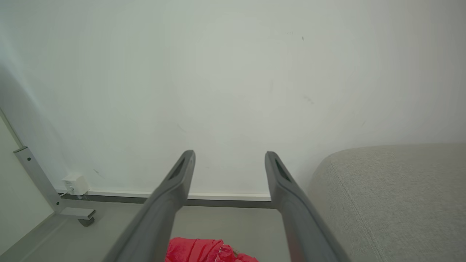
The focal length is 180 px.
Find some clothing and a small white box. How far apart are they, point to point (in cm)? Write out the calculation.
Clothing: pixel (188, 250), depth ≈ 45.5 cm
Small white box: pixel (75, 181), depth ≈ 80.9 cm
Difference in the image plane ≈ 63.6 cm
Depth difference = 80.9 - 45.5 = 35.4 cm
Distance = √(difference in the image plane² + depth difference²) = √(63.6² + 35.4²) = 72.8 cm
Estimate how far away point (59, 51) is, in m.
0.577
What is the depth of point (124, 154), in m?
0.735
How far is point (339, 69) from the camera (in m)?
0.466
